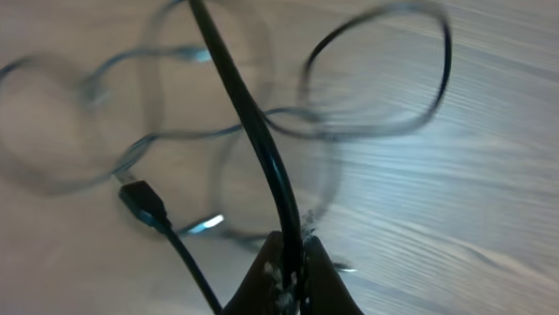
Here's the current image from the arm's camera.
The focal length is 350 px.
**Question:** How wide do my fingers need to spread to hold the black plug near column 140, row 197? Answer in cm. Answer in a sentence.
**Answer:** The span of the black plug near column 140, row 197 from edge to edge is 3.4 cm.

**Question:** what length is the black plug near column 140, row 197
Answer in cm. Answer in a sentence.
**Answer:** The longest measurement of the black plug near column 140, row 197 is around 7.2 cm.

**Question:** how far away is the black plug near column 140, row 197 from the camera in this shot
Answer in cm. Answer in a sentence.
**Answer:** From where the picture was taken, the black plug near column 140, row 197 is about 39.7 cm away.

